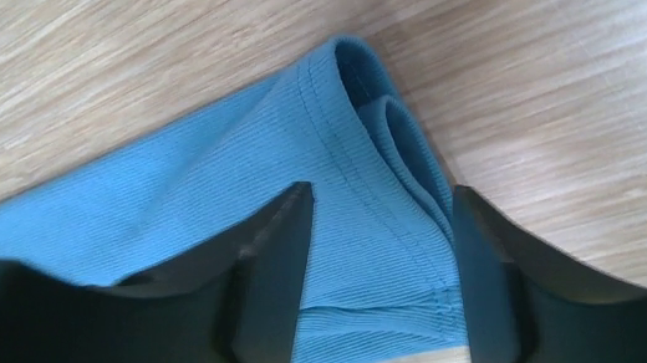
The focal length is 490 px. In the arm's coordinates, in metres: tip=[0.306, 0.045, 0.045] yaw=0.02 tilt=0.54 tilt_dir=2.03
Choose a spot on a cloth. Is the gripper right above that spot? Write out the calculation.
Cloth: at (327, 123)
Where the gripper would land: (391, 174)
Gap right in the picture ≈ -0.021 m
Gap up in the picture ≈ 0.017 m
Picture right, in the arm's axes = (cos(yaw), sin(yaw)) = (cos(0.02), sin(0.02)) = (1.000, 0.020)
Picture up, in the arm's axes = (-sin(yaw), cos(yaw)) = (-0.020, 1.000)
Move = gap right * picture right + gap up * picture up = -0.021 * (1.000, 0.020) + 0.017 * (-0.020, 1.000) = (-0.021, 0.017) m
New position = tip + move = (0.306, 0.045) + (-0.021, 0.017) = (0.285, 0.062) m
Length of the move = sqrt((-0.021)^2 + 0.017^2) = 0.027 m
Lined up (within 0.02 m)? 0.027 >= 0.02, so no
